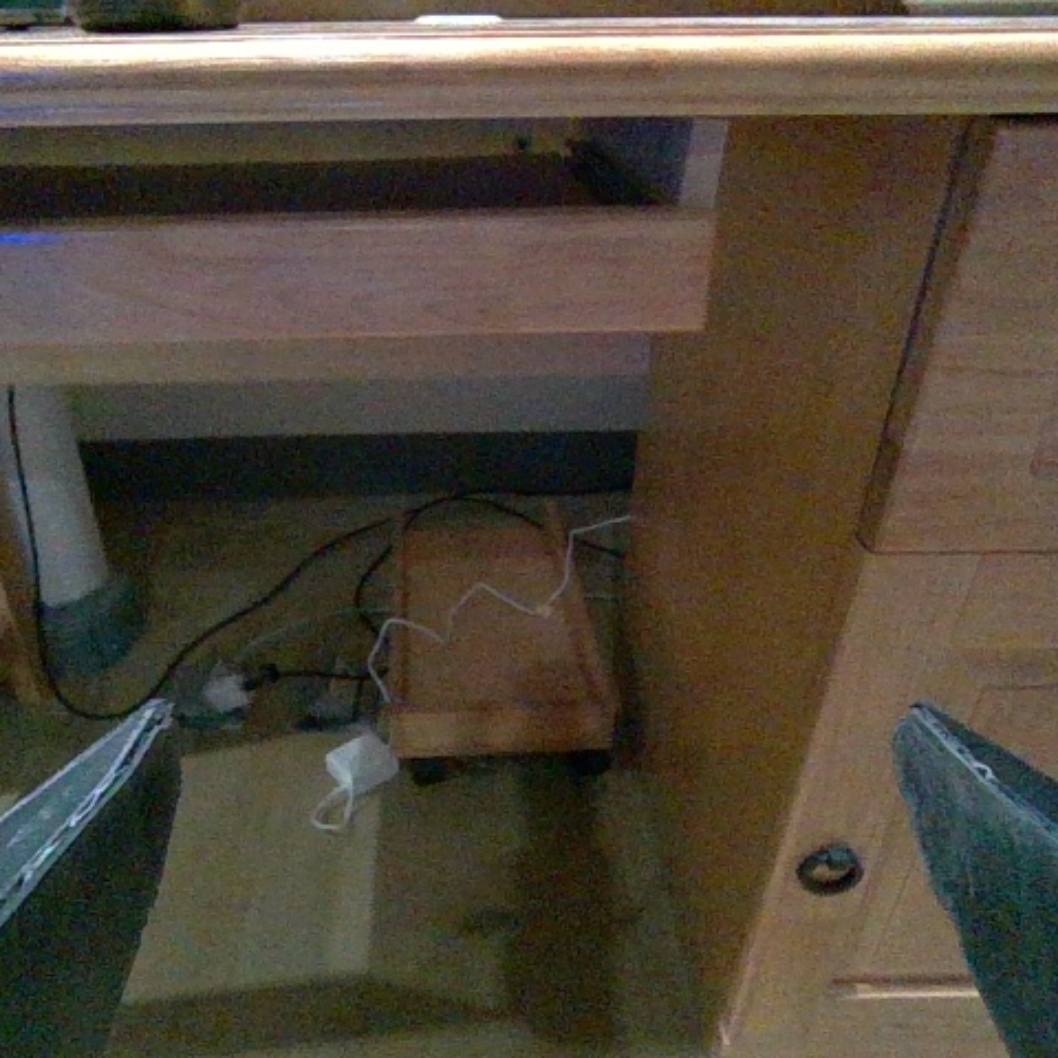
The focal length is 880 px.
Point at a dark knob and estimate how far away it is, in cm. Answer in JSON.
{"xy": [834, 869], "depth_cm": 56.1}
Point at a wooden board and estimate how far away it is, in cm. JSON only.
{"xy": [554, 695], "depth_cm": 100.1}
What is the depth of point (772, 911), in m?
0.585
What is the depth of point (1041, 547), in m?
0.434
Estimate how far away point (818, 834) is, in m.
0.544
